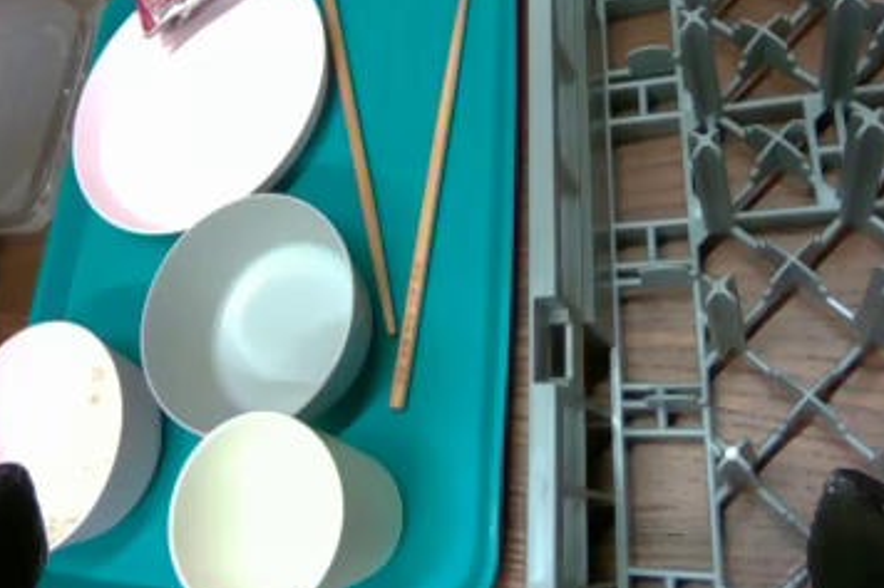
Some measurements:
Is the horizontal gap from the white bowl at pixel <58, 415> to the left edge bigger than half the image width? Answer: no
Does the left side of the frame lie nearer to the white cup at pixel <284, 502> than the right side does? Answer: yes
